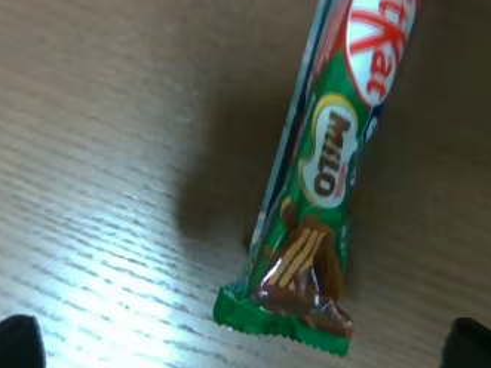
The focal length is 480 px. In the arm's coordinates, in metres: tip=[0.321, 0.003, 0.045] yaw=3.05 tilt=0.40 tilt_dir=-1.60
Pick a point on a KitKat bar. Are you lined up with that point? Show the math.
KitKat bar: at (282, 299)
Spot straight below the gripper: (238, 292)
Error right in the picture: about 0.012 m
Error up in the picture: about -0.001 m
Picture right, in the arm's axes = (cos(yaw), sin(yaw)) = (cos(3.05), sin(3.05)) = (-0.996, 0.091)
Picture up, in the arm's axes = (-sin(yaw), cos(yaw)) = (-0.091, -0.996)
Move = error right * picture right + error up * picture up = 0.012 * (-0.996, 0.091) + (-0.001) * (-0.091, -0.996) = (-0.012, 0.002) m
New position = tip + move = (0.321, 0.003) + (-0.012, 0.002) = (0.309, 0.005) m
Distance to move = sqrt((-0.012)^2 + 0.002^2) = 0.012 m
Lined up (within 0.02 m)? 0.012 < 0.02, so yes
